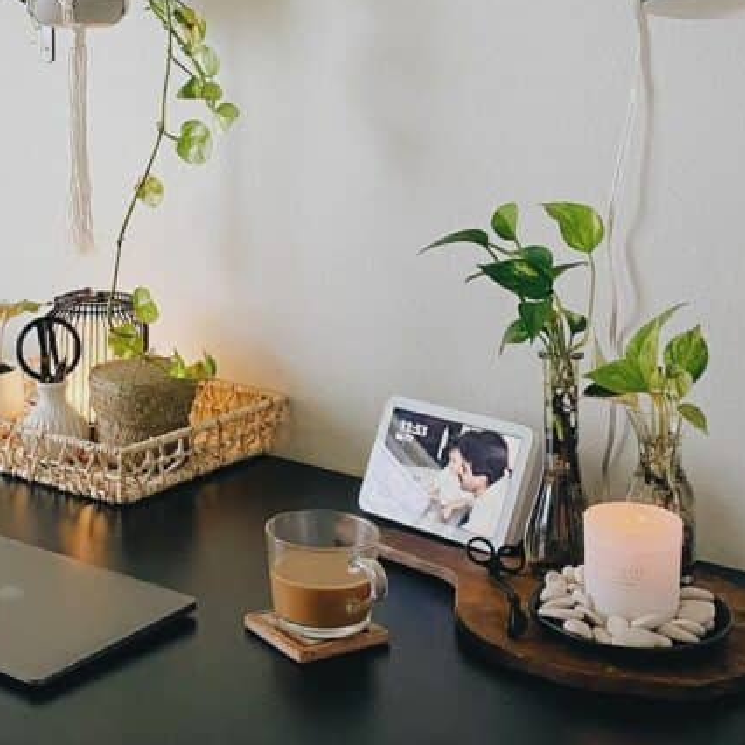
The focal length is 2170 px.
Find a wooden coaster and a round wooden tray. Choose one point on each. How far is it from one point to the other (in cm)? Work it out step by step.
Wooden coaster: at (310, 646), depth ≈ 193.1 cm
Round wooden tray: at (586, 663), depth ≈ 186.7 cm
Gap in the image plane ≈ 23.3 cm
Depth gap = 193.1 − 186.7 = 6.4 cm
Total distance = √(gap in the image plane² + depth gap²) = √(23.3² + 6.4²) = 24.2 cm
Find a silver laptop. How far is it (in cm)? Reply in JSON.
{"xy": [7, 607], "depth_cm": 203.9}
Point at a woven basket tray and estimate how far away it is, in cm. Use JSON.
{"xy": [97, 462], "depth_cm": 234.9}
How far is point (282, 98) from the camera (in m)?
2.443
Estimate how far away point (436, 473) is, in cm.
218.4
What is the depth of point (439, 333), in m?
2.309
